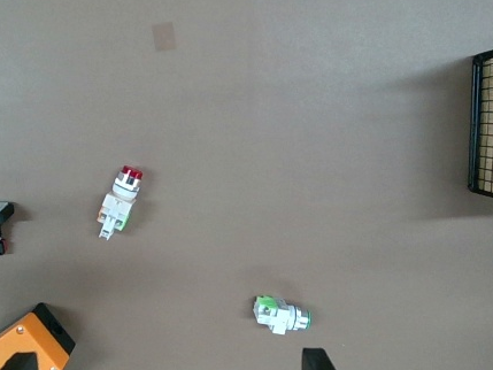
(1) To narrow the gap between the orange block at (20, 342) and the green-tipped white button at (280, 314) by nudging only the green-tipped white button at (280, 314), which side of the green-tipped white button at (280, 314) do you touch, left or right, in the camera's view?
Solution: right
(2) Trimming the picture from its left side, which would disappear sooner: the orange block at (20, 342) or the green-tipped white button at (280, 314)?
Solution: the orange block
